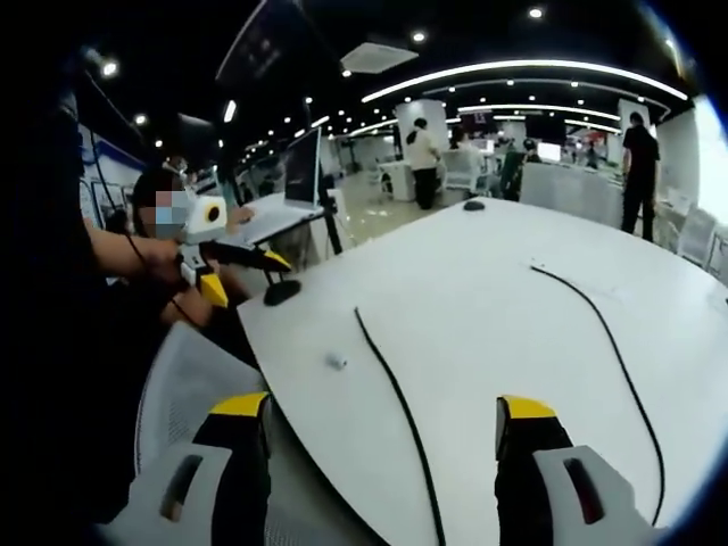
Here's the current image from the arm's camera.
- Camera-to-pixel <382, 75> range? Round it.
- approx. 3.3 meters
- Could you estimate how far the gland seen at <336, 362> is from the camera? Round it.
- approx. 0.4 meters
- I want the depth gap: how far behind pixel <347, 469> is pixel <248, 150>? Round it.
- approx. 3.9 meters
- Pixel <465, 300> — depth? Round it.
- approx. 0.4 meters
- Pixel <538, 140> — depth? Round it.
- approx. 2.4 meters
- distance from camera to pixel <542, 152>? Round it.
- approx. 2.5 meters
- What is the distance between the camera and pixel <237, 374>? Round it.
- approx. 0.3 meters
